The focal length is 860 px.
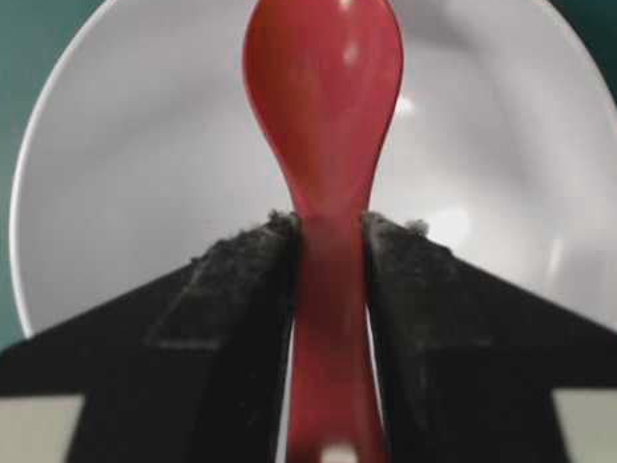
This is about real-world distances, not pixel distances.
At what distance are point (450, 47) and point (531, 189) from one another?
0.045 m

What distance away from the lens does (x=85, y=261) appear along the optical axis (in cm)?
23.7

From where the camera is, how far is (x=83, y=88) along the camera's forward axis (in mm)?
224

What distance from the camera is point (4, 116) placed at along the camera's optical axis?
0.975 ft

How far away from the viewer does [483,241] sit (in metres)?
0.245

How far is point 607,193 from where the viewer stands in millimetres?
198

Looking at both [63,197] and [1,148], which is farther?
[1,148]

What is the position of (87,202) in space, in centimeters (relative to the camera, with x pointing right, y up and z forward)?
(-6.0, 0.8, 23.8)

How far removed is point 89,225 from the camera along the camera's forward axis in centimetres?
23.9

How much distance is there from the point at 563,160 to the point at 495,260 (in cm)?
3.9

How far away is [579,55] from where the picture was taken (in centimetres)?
19.2

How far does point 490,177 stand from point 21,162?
126mm

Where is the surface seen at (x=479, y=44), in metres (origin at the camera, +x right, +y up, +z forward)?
(0.045, 0.049, 0.226)

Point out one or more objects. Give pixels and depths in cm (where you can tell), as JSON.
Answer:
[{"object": "bowl", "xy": [125, 145], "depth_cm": 24.3}, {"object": "spoon", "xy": [325, 77]}]

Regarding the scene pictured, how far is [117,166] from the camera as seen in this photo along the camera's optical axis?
243mm

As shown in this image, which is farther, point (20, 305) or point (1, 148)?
point (1, 148)

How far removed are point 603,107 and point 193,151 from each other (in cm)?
12.1

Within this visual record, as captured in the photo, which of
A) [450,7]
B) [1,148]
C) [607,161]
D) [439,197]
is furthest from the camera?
[1,148]
